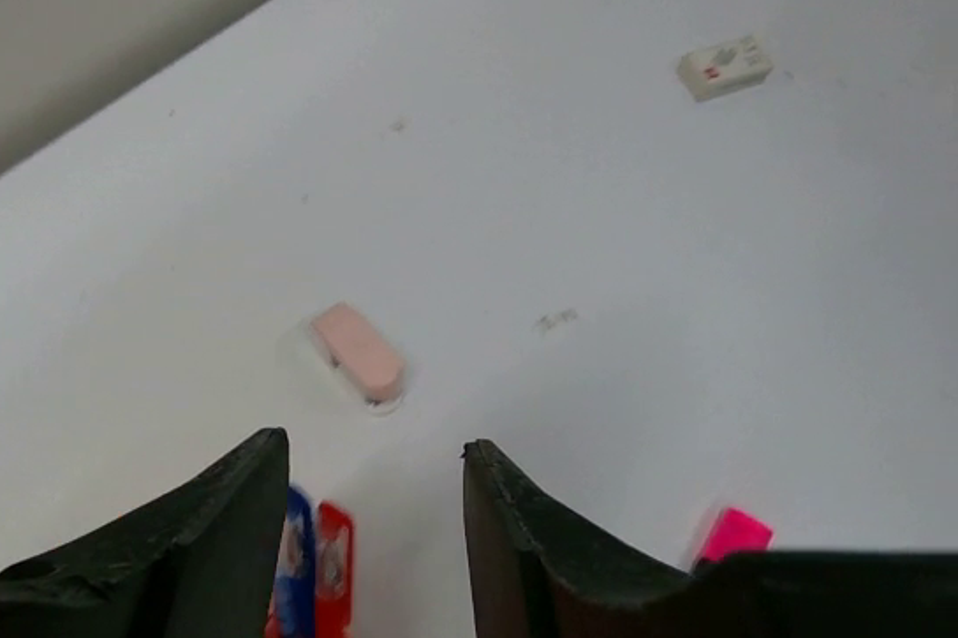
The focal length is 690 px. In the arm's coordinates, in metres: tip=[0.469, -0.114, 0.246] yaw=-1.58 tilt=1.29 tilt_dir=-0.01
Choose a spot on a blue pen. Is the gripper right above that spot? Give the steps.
Blue pen: pixel (296, 570)
Spot straight below the gripper: (387, 578)
Offset right in the picture ≈ -0.031 m
Offset up in the picture ≈ -0.010 m
Picture right, in the arm's axes = (cos(yaw), sin(yaw)) = (cos(-1.58), sin(-1.58)) = (-0.009, -1.000)
Picture up, in the arm's axes = (-sin(yaw), cos(yaw)) = (1.000, -0.009)
Move = offset right × picture right + offset up × picture up = -0.031 × (-0.009, -1.000) + (-0.010) × (1.000, -0.009) = (-0.010, 0.031) m
Target = tip + move = (0.469, -0.114) + (-0.010, 0.031) = (0.459, -0.083) m
Length of the move = √((-0.010)² + 0.031²) = 0.033 m
Lined up (within 0.02 m)? 0.033 ≥ 0.02, so no
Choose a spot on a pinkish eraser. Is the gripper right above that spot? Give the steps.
Pinkish eraser: pixel (354, 348)
Spot straight below the gripper: (387, 578)
Offset right in the picture ≈ -0.018 m
Offset up in the picture ≈ 0.113 m
Picture right, in the arm's axes = (cos(yaw), sin(yaw)) = (cos(-1.58), sin(-1.58)) = (-0.009, -1.000)
Picture up, in the arm's axes = (-sin(yaw), cos(yaw)) = (1.000, -0.009)
Move = offset right × picture right + offset up × picture up = -0.018 × (-0.009, -1.000) + 0.113 × (1.000, -0.009) = (0.113, 0.017) m
Target = tip + move = (0.469, -0.114) + (0.113, 0.017) = (0.582, -0.097) m
Length of the move = √(0.113² + 0.017²) = 0.114 m
Lined up (within 0.02 m)? 0.114 ≥ 0.02, so no
